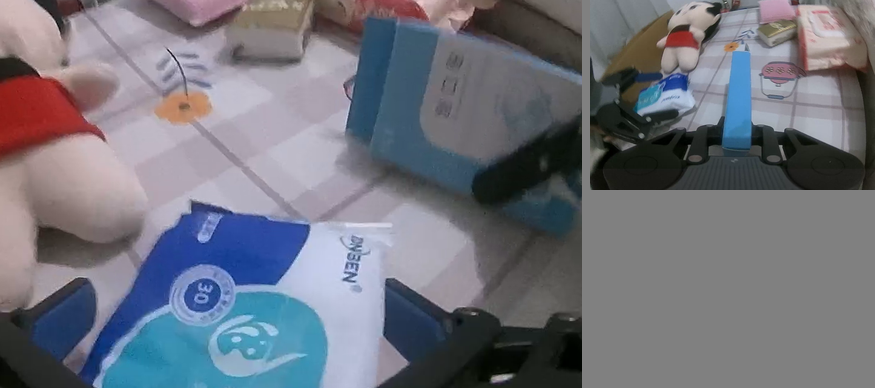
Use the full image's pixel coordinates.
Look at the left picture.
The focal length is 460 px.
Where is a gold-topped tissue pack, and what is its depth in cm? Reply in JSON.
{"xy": [274, 23], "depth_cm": 30.6}
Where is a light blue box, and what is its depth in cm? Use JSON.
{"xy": [444, 103], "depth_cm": 18.0}
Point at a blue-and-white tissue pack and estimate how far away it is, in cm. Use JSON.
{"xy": [232, 310], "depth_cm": 12.6}
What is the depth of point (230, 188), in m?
0.225
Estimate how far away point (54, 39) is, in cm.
25.9
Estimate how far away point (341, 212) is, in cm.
20.8
